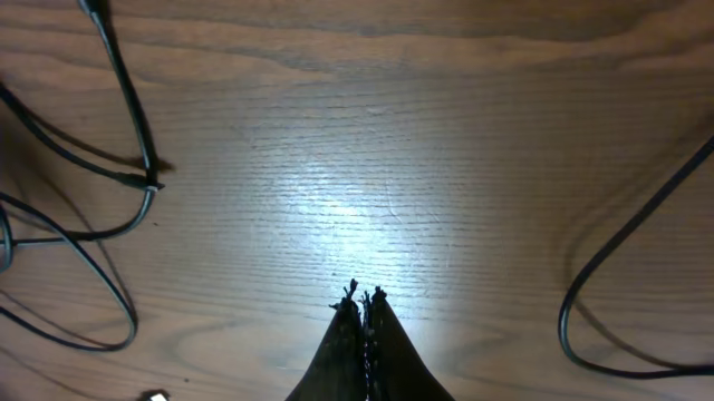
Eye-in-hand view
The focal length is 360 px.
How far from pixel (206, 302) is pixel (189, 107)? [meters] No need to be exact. 0.15 meters
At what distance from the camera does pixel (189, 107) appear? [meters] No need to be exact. 0.21 meters
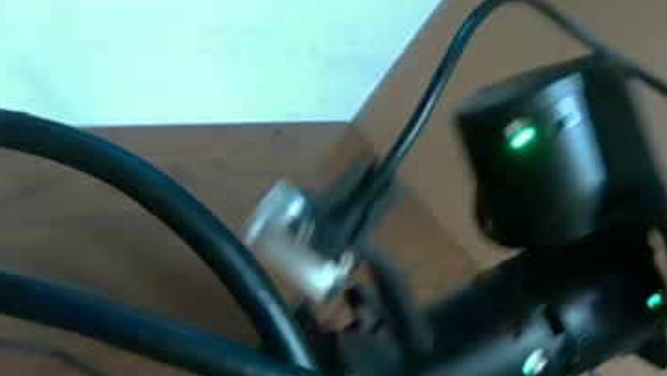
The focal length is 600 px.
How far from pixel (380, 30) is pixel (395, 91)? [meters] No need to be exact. 0.14 meters
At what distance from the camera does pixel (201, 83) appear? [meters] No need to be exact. 0.74 meters
